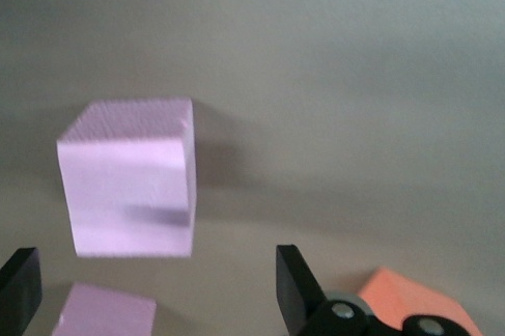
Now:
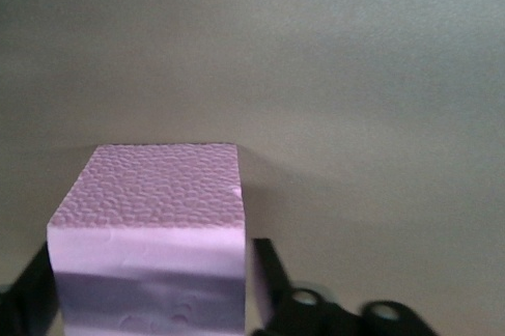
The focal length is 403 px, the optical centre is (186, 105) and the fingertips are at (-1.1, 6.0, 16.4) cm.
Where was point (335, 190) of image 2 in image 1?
[268, 133]
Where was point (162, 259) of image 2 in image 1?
[132, 162]
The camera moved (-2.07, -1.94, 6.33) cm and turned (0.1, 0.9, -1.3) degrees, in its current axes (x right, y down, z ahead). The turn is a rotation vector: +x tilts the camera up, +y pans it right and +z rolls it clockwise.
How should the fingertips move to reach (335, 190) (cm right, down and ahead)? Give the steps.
In image 1: (268, 133)
Lens distortion: small
Without the rotation = (268, 133) rotated by (-0.1, -0.9, 1.3) degrees = (261, 135)
Parallax in x = 261 - 335 = -74 px
Pixels from centre = 261 - 186 = 75 px
Depth = (focal length · move right - pixels from centre · move ahead) / parallax = (403 · (-2.07) - 75 · 6.33) / (-74) = (-834.21 - 474.75) / (-74) = -1308.96 / (-74) = 17.7 cm
Right of the camera = (x - centre x) · depth / focal length = (335 - 186) · 17.7 / 403 = 6.5 cm
Down from the camera = (y - centre y) · depth / focal length = (190 - 105) · 17.7 / 403 = 3.7 cm
Offset = (right, down, depth) - fingertips = (6.5, 3.7, 17.7) - (-1.1, 6.0, 16.4) = (7.6, -2.3, 1.3) cm
Between the fingers? no
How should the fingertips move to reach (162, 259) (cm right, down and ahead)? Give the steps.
In image 1: (132, 162)
Lens distortion: small
Without the rotation = (132, 162) rotated by (-0.1, -0.9, 1.3) degrees = (124, 162)
Parallax in y = 162 - 259 = -97 px
Pixels from centre = 162 - 105 = 57 px
Depth = (focal length · move down - pixels from centre · move ahead) / parallax = (403 · (-1.94) - 57 · 6.33) / (-97) = (-781.82 - 360.81) / (-97) = -1142.63 / (-97) = 11.8 cm
Right of the camera = (x - centre x) · depth / focal length = (162 - 186) · 11.8 / 403 = -0.7 cm
Down from the camera = (y - centre y) · depth / focal length = (259 - 105) · 11.8 / 403 = 4.5 cm
Offset = (right, down, depth) - fingertips = (-0.7, 4.5, 11.8) - (-1.1, 6.0, 16.4) = (0.4, -1.5, -4.6) cm
Between the fingers? no
